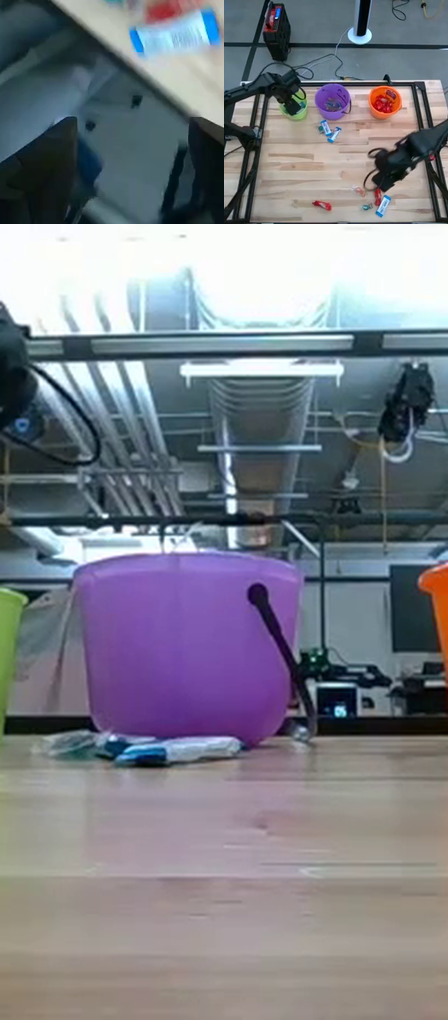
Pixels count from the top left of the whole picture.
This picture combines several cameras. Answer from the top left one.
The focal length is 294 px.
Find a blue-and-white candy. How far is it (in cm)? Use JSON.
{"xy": [175, 34], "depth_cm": 32.0}
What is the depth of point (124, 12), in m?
0.336
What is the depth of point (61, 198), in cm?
8.2
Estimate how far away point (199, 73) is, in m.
0.346
